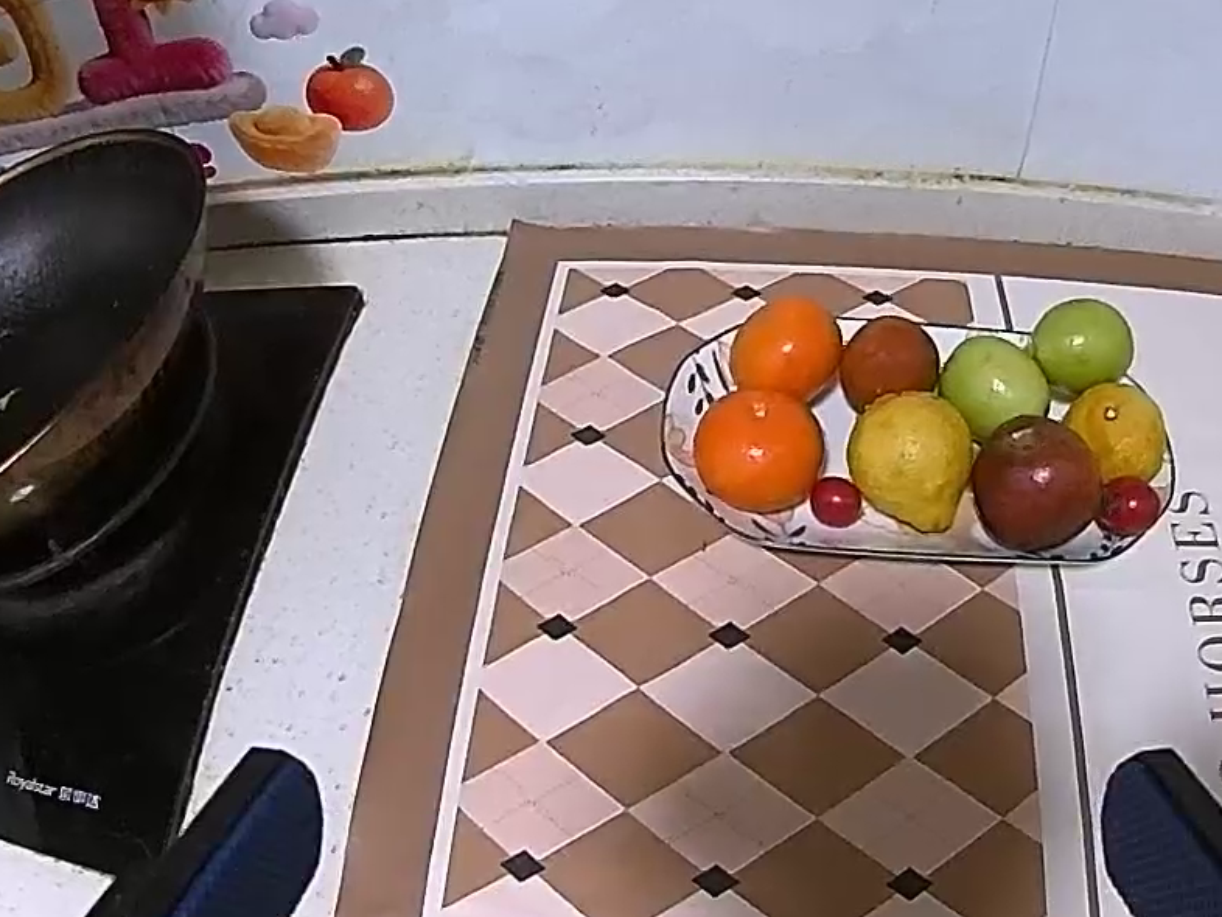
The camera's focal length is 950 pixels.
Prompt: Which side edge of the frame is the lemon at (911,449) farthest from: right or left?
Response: left

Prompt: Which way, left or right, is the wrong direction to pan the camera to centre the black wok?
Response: right

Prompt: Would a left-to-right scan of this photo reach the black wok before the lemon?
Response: yes

